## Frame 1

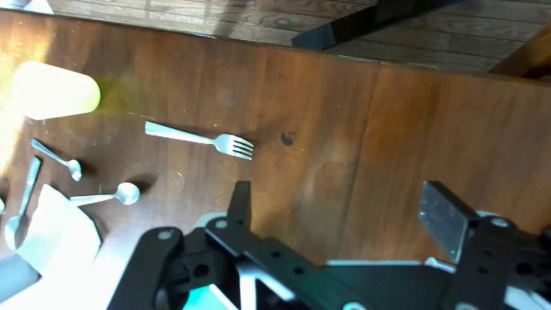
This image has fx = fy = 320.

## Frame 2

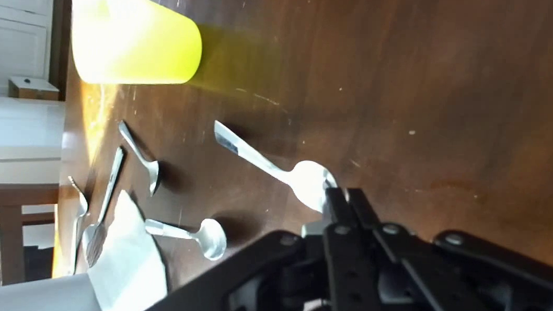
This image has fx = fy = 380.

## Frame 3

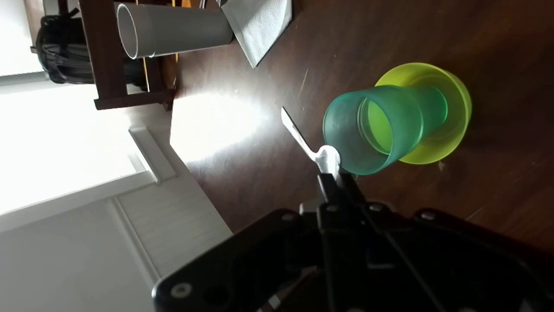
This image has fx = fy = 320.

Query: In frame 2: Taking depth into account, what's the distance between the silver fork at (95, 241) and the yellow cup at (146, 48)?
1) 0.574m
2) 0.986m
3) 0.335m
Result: 3
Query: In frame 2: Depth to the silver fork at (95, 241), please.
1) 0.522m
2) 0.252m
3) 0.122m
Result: 1
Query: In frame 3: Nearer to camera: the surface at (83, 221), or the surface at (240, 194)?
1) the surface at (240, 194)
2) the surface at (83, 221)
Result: 1
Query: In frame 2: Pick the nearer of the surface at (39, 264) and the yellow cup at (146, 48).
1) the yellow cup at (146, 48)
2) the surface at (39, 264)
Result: 1
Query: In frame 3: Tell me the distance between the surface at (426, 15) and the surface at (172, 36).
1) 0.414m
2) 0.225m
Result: 1
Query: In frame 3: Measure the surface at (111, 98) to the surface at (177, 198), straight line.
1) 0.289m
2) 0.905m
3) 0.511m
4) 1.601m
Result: 2
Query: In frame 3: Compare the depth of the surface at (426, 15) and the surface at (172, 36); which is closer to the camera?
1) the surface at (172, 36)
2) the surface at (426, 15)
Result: 2
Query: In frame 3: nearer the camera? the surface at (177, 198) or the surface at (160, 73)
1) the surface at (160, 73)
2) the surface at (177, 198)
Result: 1
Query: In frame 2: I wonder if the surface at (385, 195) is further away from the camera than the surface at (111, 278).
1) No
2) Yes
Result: 1
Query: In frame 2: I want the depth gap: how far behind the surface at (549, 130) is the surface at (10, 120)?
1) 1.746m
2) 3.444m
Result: 1
